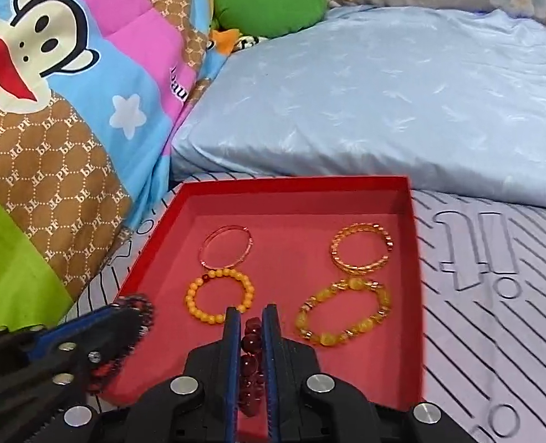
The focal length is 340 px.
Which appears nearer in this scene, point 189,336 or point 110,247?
point 189,336

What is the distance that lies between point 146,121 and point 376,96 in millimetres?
335

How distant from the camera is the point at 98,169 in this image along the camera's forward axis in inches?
14.53

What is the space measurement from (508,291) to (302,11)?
88.6cm

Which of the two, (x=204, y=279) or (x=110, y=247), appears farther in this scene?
(x=110, y=247)

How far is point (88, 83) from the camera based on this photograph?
0.372 m

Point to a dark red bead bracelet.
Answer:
(250, 359)

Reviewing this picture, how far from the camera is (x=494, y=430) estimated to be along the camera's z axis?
0.554 ft

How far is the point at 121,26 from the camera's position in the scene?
438 millimetres

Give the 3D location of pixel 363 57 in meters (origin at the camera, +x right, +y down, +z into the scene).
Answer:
(0.179, -0.320, 0.602)

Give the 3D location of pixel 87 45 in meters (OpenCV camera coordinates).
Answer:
(-0.261, -0.258, 0.395)

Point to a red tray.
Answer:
[412, 305]

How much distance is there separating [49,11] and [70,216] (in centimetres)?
29.5

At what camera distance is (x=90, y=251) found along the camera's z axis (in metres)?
0.363

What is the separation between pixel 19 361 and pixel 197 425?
10.9 cm

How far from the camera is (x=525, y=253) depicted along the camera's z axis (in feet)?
0.873

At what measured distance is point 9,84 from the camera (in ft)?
1.007

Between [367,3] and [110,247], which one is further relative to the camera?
[367,3]

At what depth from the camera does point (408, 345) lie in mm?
229
